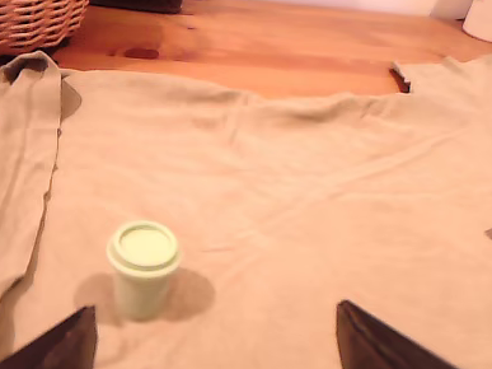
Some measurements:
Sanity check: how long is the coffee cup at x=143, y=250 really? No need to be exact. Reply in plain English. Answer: 49 millimetres end to end.
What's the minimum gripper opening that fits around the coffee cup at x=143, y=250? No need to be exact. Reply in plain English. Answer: Probably around 27 millimetres.
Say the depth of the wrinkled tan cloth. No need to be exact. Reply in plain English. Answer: About 406 millimetres from the camera.
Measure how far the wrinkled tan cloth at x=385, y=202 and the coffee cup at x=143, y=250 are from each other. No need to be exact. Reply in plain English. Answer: My estimate is 211 millimetres.
